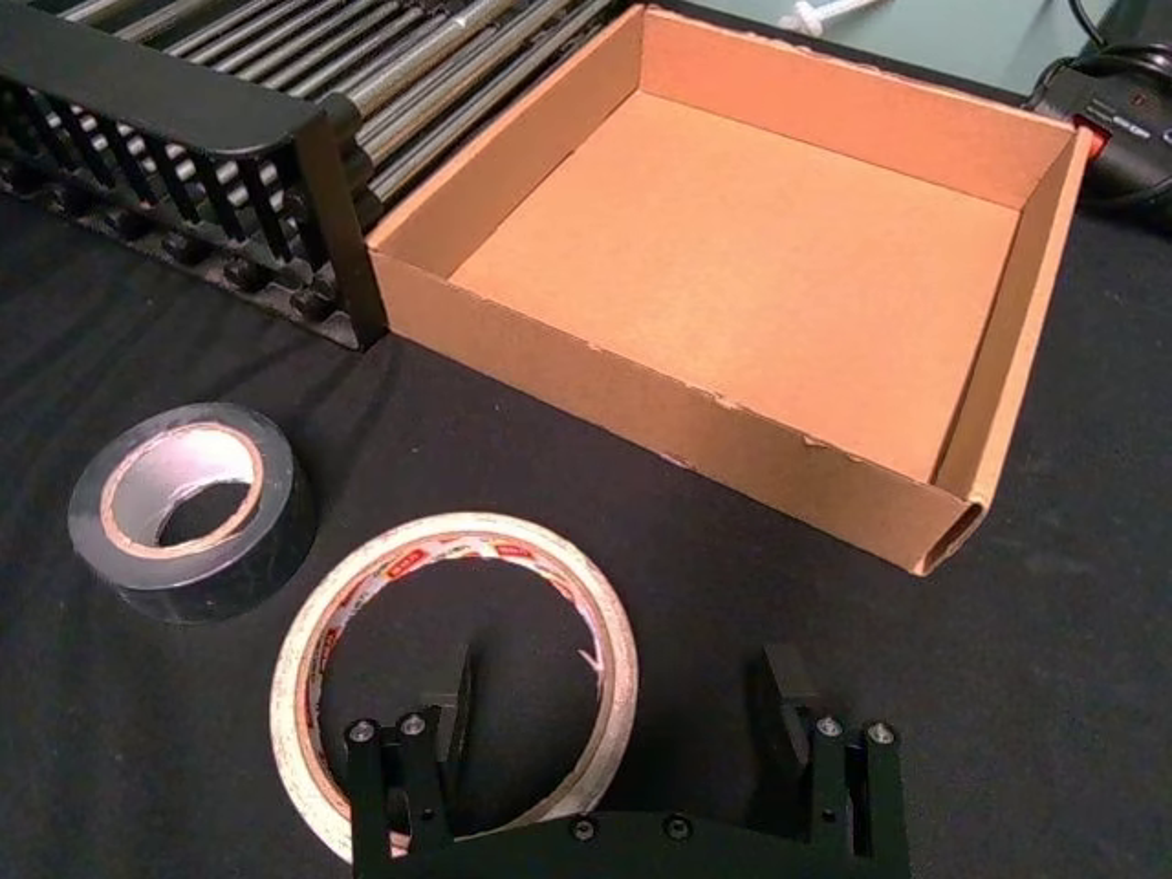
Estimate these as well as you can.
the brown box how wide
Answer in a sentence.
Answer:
It's about 20.3 centimeters across.
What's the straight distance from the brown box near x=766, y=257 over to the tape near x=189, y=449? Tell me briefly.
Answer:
~21.8 centimeters
